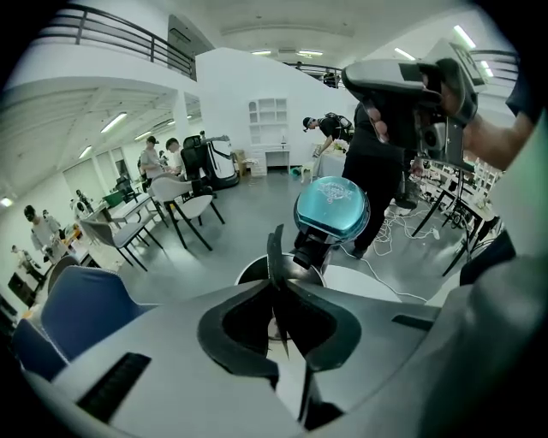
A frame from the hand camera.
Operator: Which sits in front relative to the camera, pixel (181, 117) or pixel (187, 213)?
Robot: Looks like pixel (187, 213).
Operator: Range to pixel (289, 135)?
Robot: About 3.34 metres.
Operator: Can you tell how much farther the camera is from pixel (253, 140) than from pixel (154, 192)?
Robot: About 2.36 metres.
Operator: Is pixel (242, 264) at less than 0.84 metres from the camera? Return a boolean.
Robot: false
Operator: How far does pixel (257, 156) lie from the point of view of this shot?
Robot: 3.39 metres or so.
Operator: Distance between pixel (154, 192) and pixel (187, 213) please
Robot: Close to 0.41 metres.
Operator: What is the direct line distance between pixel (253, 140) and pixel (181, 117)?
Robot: The distance is about 1.99 metres.
